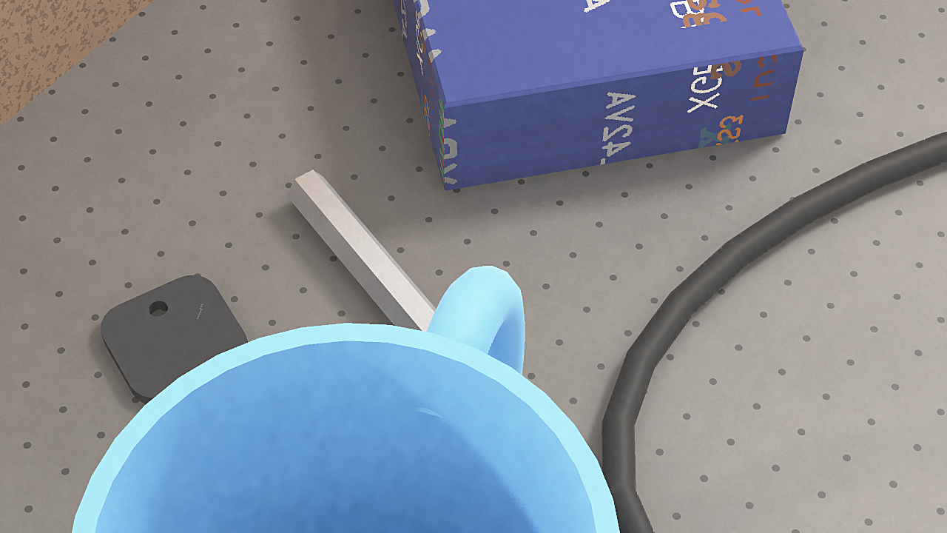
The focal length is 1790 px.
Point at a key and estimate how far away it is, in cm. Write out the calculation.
Position in the image: (169, 334)
Edges: (116, 364), (223, 299)
Size in the image = √((223 - 116)² + (364 - 299)²) = 125 px
Actual size ≈ 2.6 cm
Distance = focal length · actual size / size in the image = 1790 · 2.6 / 125 = 37.2 cm
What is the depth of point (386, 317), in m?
0.375
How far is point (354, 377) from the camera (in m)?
0.257
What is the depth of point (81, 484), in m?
0.351
